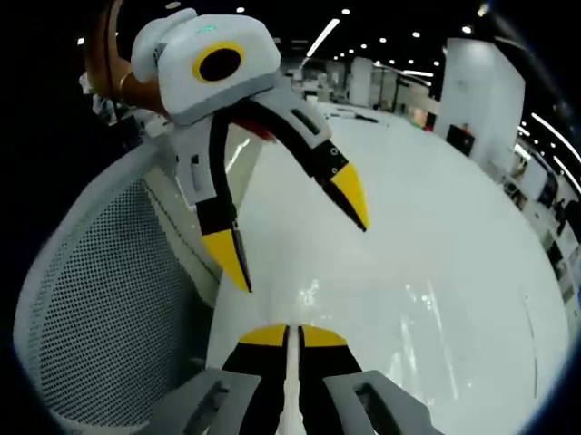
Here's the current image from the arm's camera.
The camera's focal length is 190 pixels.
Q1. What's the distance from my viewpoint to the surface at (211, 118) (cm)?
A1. 11

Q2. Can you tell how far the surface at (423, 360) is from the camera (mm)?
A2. 134

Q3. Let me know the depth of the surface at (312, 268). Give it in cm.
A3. 22

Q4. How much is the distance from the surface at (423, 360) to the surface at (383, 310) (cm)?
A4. 8

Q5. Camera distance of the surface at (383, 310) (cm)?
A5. 18

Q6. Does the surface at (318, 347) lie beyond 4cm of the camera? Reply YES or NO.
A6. YES.

